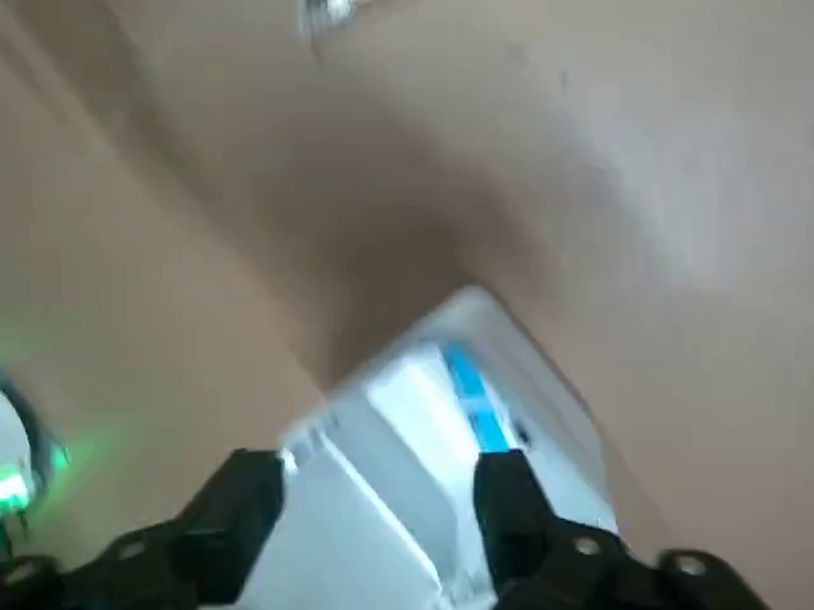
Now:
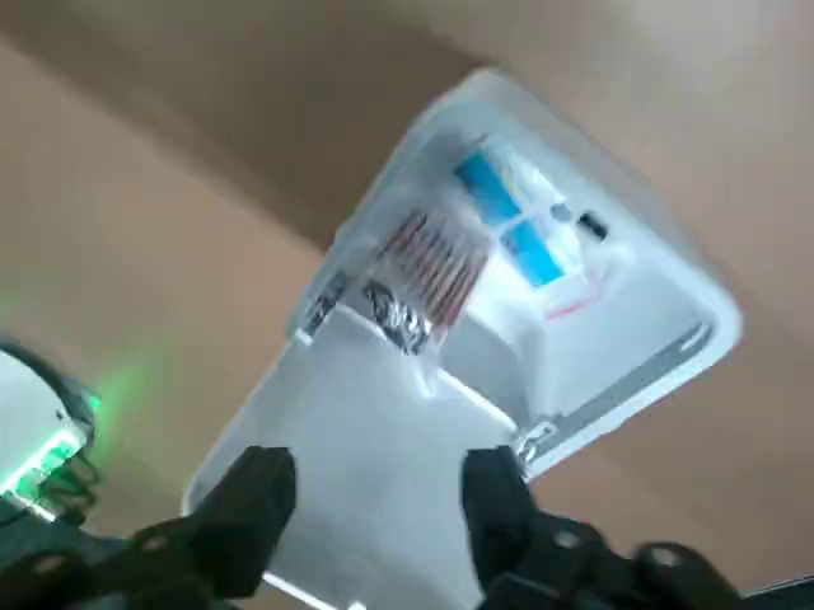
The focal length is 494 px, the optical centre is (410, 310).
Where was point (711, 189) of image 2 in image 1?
[631, 417]
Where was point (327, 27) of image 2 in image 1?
[371, 227]
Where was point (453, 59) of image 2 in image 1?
[457, 273]
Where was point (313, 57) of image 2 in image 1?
[355, 243]
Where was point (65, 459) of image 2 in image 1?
[6, 513]
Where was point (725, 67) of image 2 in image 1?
[647, 334]
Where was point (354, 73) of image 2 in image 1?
[382, 261]
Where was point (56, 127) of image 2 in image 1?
[138, 231]
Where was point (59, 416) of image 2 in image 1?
[21, 463]
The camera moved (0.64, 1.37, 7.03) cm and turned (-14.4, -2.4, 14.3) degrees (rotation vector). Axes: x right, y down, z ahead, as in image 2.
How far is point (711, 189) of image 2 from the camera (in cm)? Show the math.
Same point in image 1: (631, 417)
Lens distortion: small
With the camera's turn undone = (631, 417) rotated by (14.4, 2.4, -14.3) degrees = (659, 232)
Disparity in x = 659 - 711 = -52 px
Pixels from centre = 659 - 410 = 249 px
Depth = (focal length * move right - pixels from centre * move ahead) / disparity = (494 * 0.64 - 249 * 7.03) / (-52) = (316.16 - 1750.47) / (-52) = -1434.31 / (-52) = 27.6 cm
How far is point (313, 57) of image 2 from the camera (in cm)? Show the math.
Same point in image 1: (355, 243)
Lens distortion: small
With the camera's turn undone = (355, 243) rotated by (14.4, 2.4, -14.3) degrees = (341, 126)
Disparity in y = 126 - 57 = 69 px
Pixels from centre = 126 - 310 = -184 px
Depth = (focal length * move down - pixels from centre * move ahead) / disparity = (494 * 1.37 - (-184) * 7.03) / 69 = (676.78 - (-1293.52)) / 69 = 1970.3 / 69 = 28.6 cm
